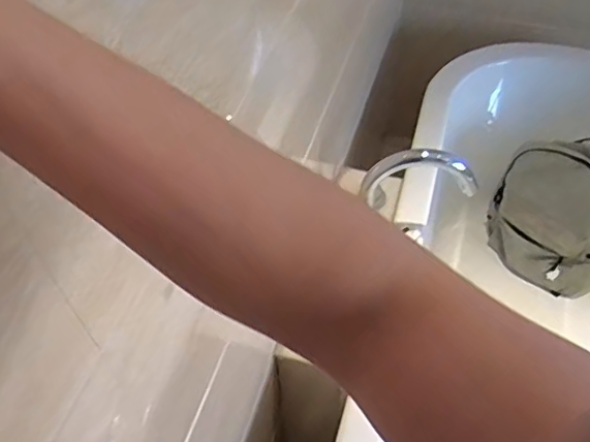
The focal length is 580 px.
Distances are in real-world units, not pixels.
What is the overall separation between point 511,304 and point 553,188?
0.336 metres

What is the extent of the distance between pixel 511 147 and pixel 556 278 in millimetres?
366

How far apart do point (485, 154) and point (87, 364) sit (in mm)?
1391

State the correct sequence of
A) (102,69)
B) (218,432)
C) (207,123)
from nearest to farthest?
(102,69)
(207,123)
(218,432)

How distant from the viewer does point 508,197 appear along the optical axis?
4.867 ft

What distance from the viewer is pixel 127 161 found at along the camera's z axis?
204 millimetres

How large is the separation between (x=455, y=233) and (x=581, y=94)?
494 mm

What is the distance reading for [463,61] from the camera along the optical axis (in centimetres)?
144.8

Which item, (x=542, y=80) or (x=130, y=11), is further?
(x=542, y=80)

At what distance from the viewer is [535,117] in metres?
1.427

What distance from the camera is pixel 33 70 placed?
0.599ft

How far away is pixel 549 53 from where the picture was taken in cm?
132.9

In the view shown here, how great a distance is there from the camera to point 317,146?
1141 millimetres

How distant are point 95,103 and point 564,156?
1320 mm

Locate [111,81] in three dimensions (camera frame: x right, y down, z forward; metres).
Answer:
(-0.064, -0.049, 0.206)

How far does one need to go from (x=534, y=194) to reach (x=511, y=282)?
0.252 metres

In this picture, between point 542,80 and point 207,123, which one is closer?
point 207,123

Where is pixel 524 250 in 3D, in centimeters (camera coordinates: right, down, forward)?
(59.0, 7.6, 146.1)

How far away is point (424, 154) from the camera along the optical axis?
99.9 cm

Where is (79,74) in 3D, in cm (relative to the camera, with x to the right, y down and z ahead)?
(-7.2, -4.9, 19.6)

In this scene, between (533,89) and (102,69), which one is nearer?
(102,69)

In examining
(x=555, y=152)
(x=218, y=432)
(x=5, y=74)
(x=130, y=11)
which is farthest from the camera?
(x=555, y=152)

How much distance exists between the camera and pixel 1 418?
35.3 centimetres
